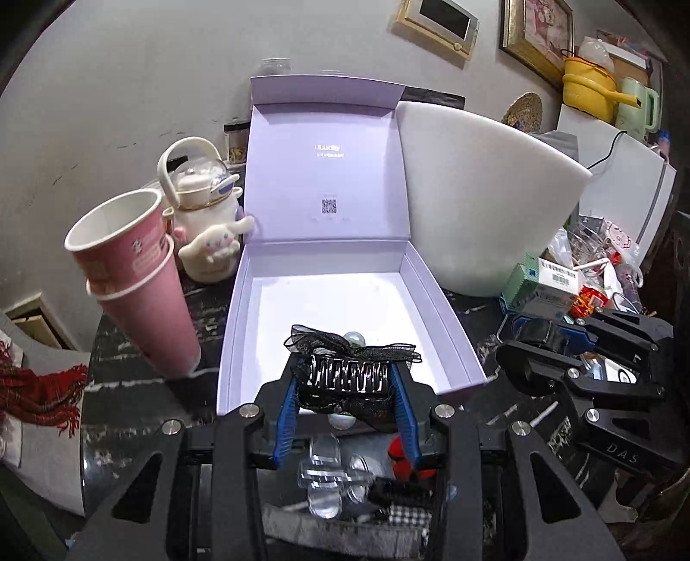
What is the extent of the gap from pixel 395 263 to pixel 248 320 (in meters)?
0.215

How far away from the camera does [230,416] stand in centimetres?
7.4

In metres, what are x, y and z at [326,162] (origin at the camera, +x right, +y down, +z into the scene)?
(-0.024, -0.176, 0.330)

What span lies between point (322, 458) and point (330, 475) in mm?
16

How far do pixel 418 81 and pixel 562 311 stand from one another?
22.85 inches

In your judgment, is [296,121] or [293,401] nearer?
[293,401]

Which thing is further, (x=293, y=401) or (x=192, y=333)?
(x=192, y=333)

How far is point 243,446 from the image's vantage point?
62 mm

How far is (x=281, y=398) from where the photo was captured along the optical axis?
8.6 cm

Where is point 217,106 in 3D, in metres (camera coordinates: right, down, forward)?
(-0.243, -0.358, 0.376)

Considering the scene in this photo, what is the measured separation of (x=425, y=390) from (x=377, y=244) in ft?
0.904

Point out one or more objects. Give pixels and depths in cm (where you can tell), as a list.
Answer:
- big white curved tub [483,194]: 28.1 cm
- red scarf [39,393]
- open lilac box [242,328]: 27.0 cm
- white character kettle [203,207]: 26.3 cm

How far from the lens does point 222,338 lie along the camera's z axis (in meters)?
0.277

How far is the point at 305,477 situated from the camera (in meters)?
0.159

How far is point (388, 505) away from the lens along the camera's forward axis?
0.507 ft

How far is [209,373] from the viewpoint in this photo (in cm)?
24.2

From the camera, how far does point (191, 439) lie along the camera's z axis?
0.066 m

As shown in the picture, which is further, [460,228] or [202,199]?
[460,228]
